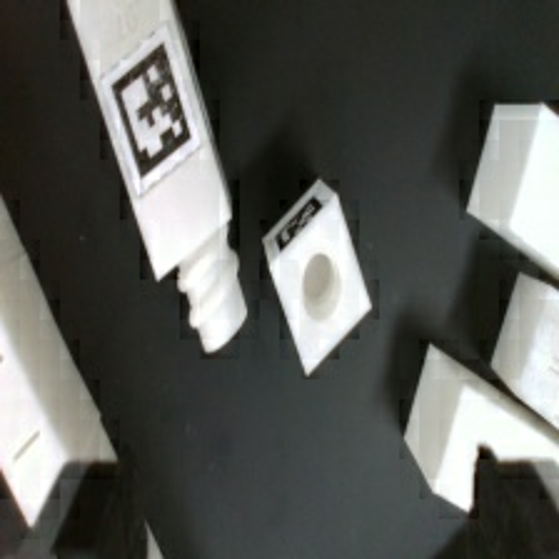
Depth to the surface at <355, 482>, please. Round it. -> About 8 in.
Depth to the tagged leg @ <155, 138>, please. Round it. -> About 5 in.
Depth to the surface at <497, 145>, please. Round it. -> About 7 in.
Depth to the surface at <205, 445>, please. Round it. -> About 7 in.
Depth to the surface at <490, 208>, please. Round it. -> About 7 in.
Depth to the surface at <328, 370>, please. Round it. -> About 8 in.
